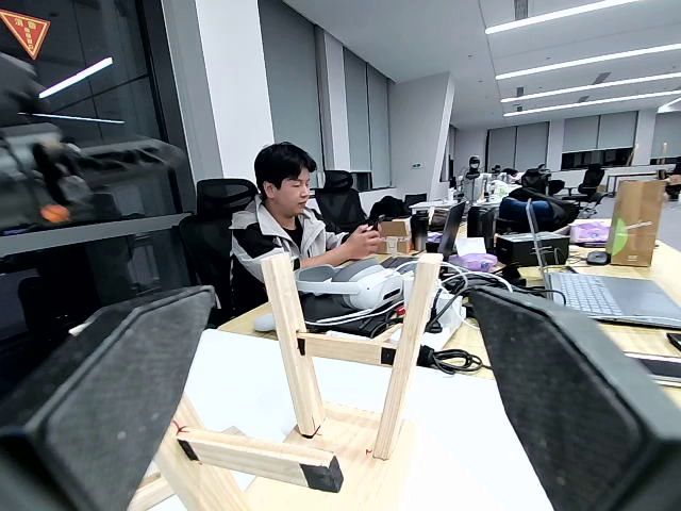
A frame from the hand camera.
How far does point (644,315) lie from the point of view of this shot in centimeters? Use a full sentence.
The photo places point (644,315) at a depth of 66.0 cm.

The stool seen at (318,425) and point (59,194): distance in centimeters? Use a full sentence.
As the crow flies, the stool seen at (318,425) to point (59,194) is 34.9 cm.

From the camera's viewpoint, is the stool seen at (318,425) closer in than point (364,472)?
No.

